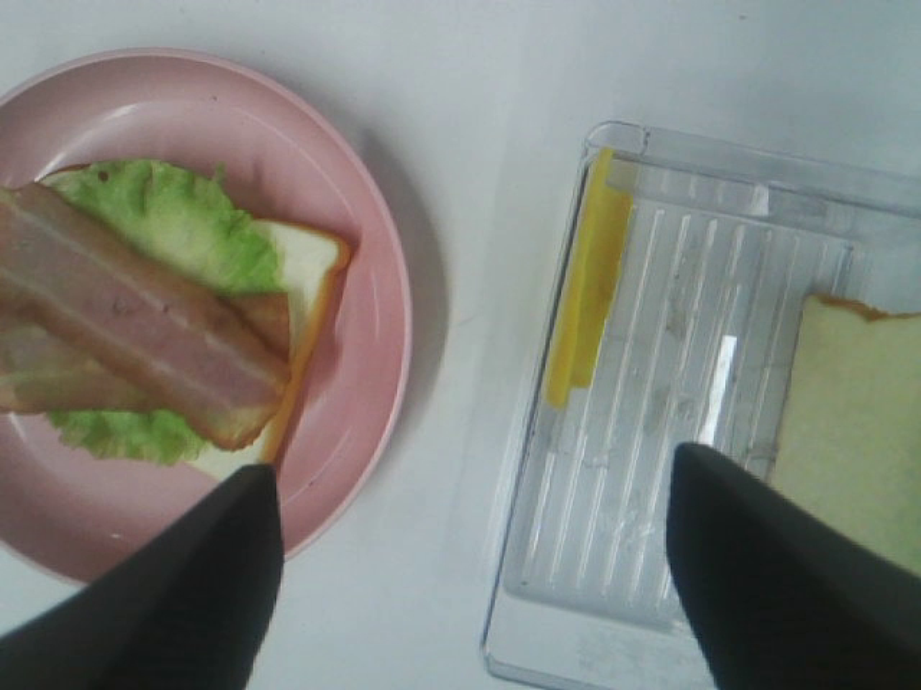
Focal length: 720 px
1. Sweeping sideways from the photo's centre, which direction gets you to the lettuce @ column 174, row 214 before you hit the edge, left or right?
Left
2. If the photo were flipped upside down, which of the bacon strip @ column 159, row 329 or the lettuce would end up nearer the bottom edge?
The lettuce
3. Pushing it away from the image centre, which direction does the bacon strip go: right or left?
Left
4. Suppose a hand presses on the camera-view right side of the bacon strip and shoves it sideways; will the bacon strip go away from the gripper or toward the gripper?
Away from the gripper
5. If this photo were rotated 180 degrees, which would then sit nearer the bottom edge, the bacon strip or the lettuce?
The lettuce
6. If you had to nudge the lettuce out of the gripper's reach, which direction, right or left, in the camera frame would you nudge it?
Left
